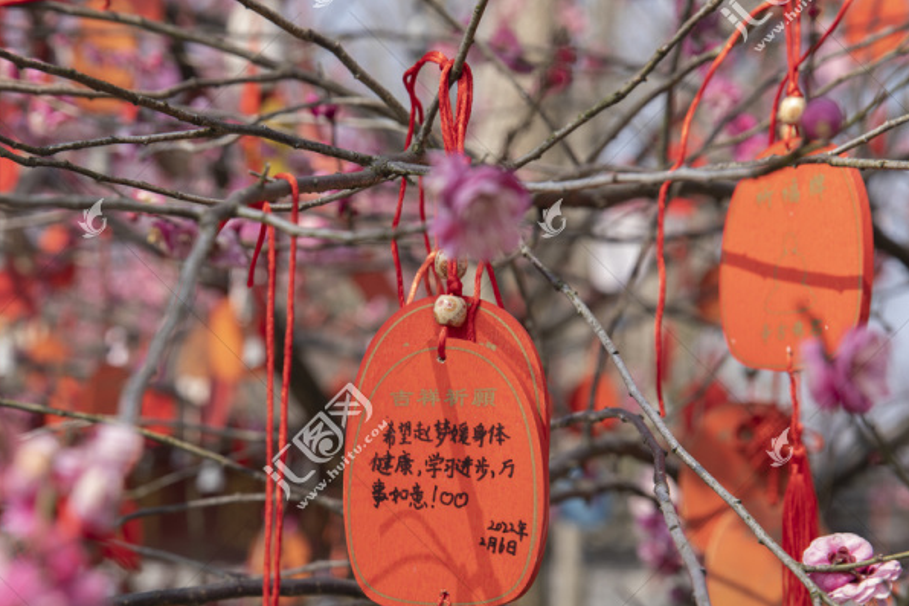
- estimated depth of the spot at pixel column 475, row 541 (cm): 41.7
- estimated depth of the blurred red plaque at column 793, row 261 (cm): 47.9
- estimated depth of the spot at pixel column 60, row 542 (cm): 26.4
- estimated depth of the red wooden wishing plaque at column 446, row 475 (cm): 42.2
